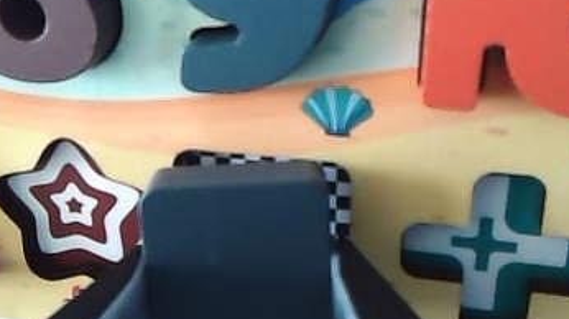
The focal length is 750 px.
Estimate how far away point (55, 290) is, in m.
0.16
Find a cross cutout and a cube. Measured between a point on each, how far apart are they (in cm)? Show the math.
Cross cutout: pixel (499, 250), depth ≈ 13.9 cm
Cube: pixel (239, 257), depth ≈ 12.2 cm
Offset across the image ≈ 4.7 cm
Depth offset = 13.9 - 12.2 = 1.7 cm
Straight-line distance = sqrt(offset across the image^2 + depth offset^2) = sqrt(4.7^2 + 1.7^2) = 5.0 cm
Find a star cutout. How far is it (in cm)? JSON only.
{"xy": [81, 208], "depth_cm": 15.4}
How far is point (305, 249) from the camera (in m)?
0.12
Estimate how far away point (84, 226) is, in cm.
15.5
